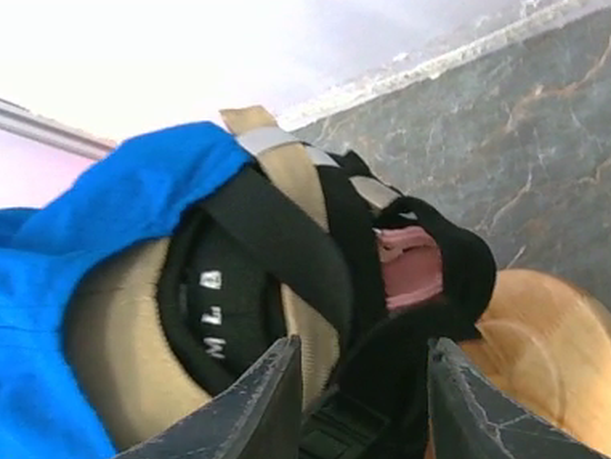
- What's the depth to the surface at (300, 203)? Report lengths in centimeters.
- It's about 18.9 centimeters away.
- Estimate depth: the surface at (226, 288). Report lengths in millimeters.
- 179 millimeters, roughly.
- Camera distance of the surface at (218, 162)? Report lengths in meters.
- 0.202 meters or so.
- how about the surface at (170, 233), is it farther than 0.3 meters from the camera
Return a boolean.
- False
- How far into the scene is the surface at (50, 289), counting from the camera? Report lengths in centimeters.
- Around 16.6 centimeters.
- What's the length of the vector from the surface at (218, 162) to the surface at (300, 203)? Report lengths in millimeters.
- I get 31 millimeters.
